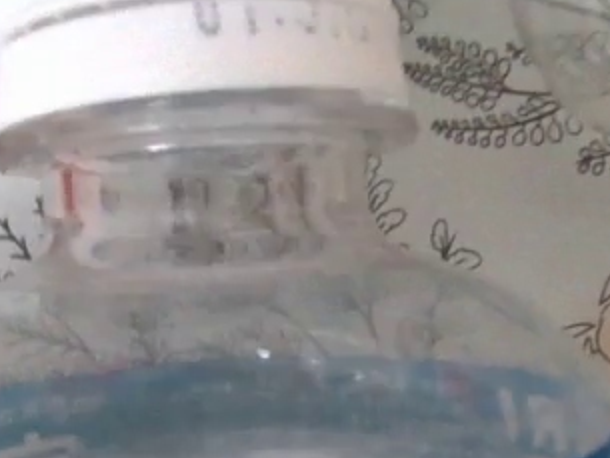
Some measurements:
distance camera the surface at (257, 379)
Use mm.
=> 66 millimetres
distance camera the surface at (191, 245)
Use mm.
=> 76 millimetres
distance camera the surface at (243, 81)
Use mm.
=> 71 millimetres
distance camera the surface at (599, 411)
Use mm.
=> 95 millimetres
distance camera the surface at (63, 181)
Use mm.
=> 80 millimetres
distance camera the surface at (179, 239)
Use mm.
=> 76 millimetres
